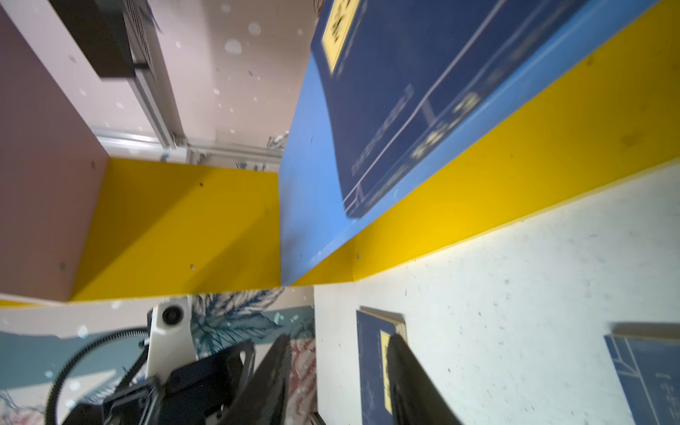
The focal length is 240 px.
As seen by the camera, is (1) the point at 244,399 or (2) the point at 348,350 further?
(2) the point at 348,350

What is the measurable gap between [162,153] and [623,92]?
0.874m

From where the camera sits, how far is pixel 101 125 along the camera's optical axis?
630 millimetres

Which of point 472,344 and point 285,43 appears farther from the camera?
point 285,43

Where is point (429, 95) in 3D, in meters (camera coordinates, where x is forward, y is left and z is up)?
(0.077, -0.029, 0.034)

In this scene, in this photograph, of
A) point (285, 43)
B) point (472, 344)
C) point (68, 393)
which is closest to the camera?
point (472, 344)

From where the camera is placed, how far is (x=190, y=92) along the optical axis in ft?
1.853

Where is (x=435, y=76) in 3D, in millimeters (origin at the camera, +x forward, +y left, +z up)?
(75, -30, 39)

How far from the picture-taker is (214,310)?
2.173ft

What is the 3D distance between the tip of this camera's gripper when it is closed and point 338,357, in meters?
0.492

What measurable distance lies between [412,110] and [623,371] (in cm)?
18.3

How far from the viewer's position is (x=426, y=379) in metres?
0.071

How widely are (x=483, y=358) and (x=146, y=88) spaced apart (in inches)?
27.14

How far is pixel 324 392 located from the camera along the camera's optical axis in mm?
587

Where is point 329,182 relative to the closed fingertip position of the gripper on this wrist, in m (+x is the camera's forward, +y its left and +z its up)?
(0.094, 0.007, 0.070)

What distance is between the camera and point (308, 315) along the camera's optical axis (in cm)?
74.6

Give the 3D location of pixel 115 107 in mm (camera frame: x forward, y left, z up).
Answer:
(581, 544, 231)

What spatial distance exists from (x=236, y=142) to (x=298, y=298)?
499 mm

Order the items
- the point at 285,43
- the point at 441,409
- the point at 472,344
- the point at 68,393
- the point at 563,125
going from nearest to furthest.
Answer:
the point at 441,409
the point at 563,125
the point at 472,344
the point at 285,43
the point at 68,393

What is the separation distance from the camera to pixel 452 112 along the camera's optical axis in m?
0.070

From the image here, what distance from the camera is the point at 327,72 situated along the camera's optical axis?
0.158 meters

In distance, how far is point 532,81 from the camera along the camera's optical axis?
2.40 inches

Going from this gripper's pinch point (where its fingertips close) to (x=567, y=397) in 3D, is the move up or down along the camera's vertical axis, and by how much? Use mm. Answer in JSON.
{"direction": "down", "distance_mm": 68}

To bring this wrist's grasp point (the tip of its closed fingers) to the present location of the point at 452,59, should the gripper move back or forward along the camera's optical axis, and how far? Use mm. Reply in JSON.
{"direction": "back", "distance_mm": 26}

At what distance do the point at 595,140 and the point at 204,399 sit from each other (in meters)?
0.392

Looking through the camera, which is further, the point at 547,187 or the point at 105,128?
the point at 105,128

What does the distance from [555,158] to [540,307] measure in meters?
0.102
